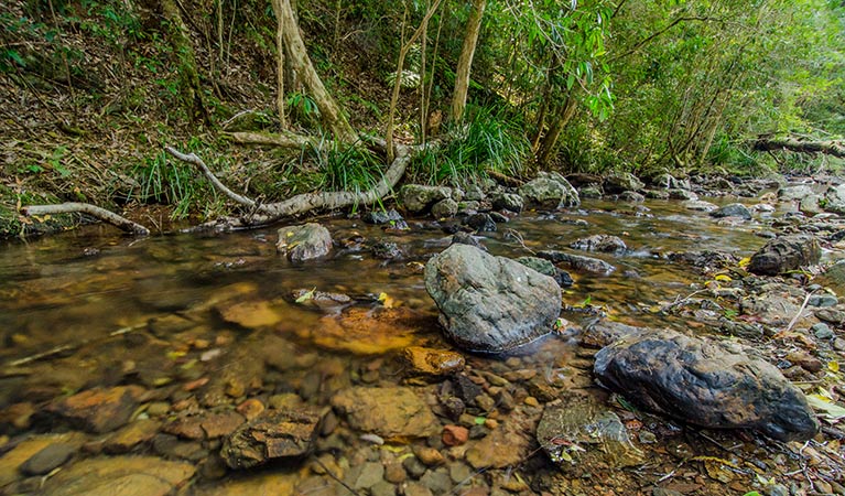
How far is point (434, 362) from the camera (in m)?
2.037
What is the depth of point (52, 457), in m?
1.400
